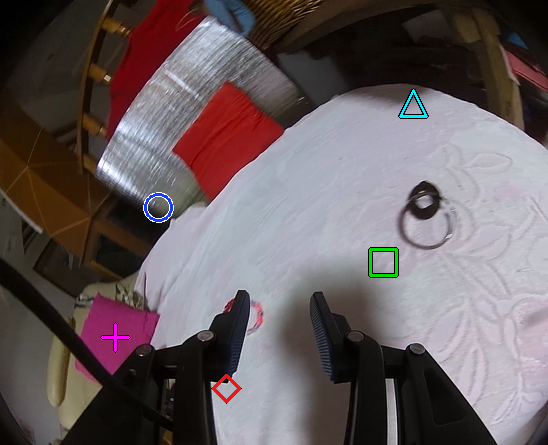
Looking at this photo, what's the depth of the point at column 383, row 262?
21cm.

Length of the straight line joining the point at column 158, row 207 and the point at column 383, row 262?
118cm.

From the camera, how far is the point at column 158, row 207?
106cm.

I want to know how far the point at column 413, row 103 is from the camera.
28cm.

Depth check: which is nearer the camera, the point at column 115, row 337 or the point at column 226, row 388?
The point at column 226, row 388.

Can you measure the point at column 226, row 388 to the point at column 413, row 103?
61cm.

